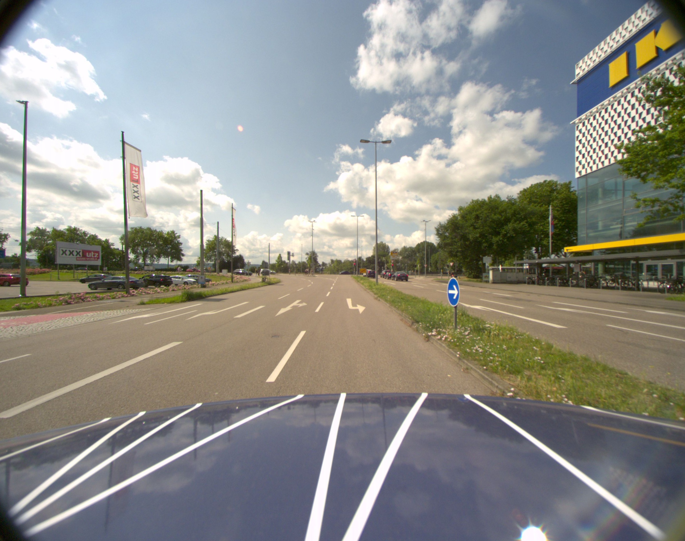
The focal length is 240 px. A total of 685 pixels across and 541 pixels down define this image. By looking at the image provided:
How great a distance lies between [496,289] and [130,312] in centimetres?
2701

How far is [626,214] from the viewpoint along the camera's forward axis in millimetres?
29532

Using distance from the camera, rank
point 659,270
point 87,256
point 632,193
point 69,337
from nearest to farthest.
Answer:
point 69,337 < point 632,193 < point 659,270 < point 87,256

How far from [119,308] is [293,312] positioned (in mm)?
9972

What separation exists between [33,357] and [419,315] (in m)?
9.30

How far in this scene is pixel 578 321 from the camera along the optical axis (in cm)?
791

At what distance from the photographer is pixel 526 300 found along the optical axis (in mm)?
14129

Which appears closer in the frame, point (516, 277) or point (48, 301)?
point (48, 301)

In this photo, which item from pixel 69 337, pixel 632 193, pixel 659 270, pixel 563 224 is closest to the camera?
pixel 69 337

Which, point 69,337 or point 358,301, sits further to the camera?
point 358,301

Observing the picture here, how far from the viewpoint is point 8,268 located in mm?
53169

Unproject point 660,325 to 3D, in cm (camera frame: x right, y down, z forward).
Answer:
(988, 164, 751)

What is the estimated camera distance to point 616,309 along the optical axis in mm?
11063

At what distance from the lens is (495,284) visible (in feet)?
89.7

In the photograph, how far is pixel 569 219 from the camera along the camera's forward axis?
4809 cm

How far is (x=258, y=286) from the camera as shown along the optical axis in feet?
87.8

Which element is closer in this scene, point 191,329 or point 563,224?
point 191,329

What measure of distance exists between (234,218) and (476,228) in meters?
33.8

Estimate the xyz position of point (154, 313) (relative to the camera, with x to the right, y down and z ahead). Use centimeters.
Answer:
(-903, 194, 1149)

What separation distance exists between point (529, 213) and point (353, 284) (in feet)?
70.8

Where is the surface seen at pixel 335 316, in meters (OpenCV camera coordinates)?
(-0.32, 1.60, 9.00)

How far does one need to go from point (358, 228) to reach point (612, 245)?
36191mm

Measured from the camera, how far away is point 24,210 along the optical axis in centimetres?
1633
